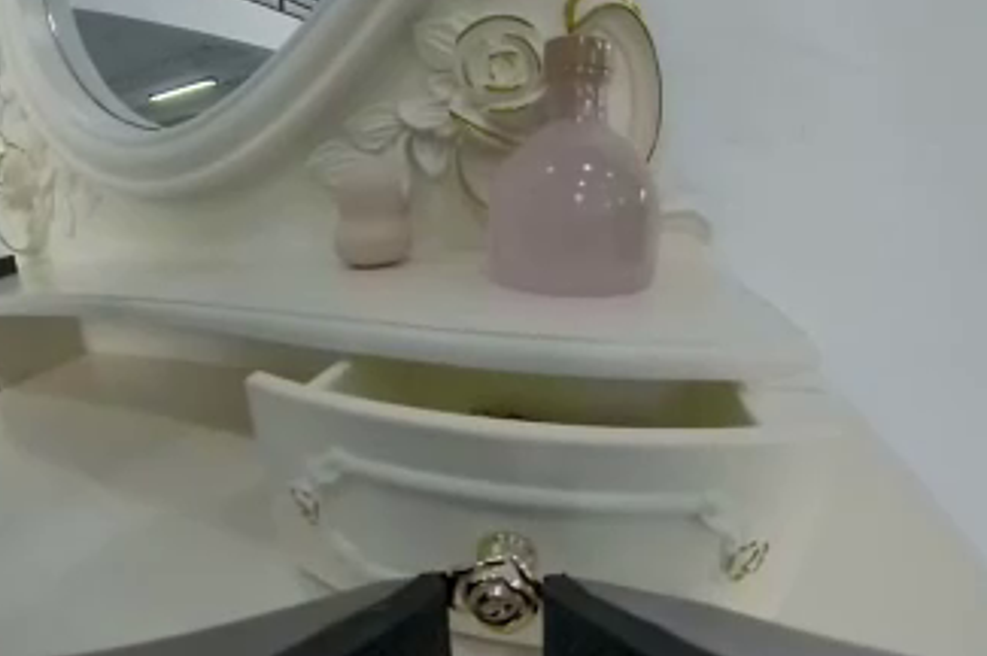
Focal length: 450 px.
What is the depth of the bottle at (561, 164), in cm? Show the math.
Actual span ≈ 5.9 cm
Edge pixels: (502, 164), (645, 164)
Span in pixels = 645 − 502 = 143 px
Depth = focal length × actual span ÷ span in pixels = 450 × 5.9 ÷ 143 = 18.6 cm
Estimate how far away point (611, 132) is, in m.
0.178
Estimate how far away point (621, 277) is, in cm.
17.8
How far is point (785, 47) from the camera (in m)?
0.214
